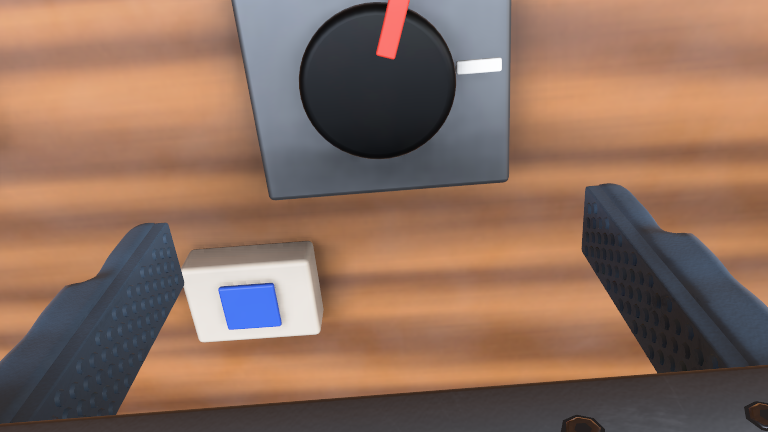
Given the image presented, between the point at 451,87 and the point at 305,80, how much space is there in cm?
6.0

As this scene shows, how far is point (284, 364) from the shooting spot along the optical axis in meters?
0.38

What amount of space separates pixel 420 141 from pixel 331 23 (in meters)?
0.06

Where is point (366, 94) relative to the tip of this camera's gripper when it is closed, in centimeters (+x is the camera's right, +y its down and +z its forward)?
(-0.6, -5.6, 8.6)

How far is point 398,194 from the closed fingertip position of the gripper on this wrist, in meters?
0.16

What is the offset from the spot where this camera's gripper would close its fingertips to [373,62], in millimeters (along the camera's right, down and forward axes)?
(-3, -68, 80)

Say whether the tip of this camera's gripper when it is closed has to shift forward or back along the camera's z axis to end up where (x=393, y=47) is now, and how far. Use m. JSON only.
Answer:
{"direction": "forward", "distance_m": 0.076}

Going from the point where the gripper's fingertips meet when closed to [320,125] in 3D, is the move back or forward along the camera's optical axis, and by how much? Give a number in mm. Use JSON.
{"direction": "forward", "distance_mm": 92}

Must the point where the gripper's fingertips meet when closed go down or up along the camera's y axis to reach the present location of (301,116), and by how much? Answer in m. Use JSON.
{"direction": "up", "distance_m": 0.052}

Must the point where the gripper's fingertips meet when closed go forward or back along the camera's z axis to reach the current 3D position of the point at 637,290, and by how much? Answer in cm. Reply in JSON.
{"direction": "back", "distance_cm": 3.7}

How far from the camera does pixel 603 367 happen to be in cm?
38.1

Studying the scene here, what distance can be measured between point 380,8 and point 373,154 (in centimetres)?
6.1

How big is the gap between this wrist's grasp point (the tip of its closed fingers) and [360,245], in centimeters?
17.5

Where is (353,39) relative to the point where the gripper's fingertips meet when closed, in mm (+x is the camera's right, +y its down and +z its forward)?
(-11, -76, 76)

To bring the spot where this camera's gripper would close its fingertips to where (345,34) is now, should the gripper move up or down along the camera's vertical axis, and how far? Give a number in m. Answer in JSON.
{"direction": "up", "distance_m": 0.078}

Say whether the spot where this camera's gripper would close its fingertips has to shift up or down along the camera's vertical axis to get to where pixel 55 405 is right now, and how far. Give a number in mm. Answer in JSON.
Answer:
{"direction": "down", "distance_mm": 27}

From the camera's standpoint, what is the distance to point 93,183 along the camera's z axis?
32.0 centimetres

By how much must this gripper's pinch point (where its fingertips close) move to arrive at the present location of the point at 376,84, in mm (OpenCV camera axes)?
(-1, -60, 84)

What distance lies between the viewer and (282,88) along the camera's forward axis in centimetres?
27.3

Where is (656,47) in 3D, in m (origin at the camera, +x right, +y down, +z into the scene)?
(0.131, -0.081, 0.288)
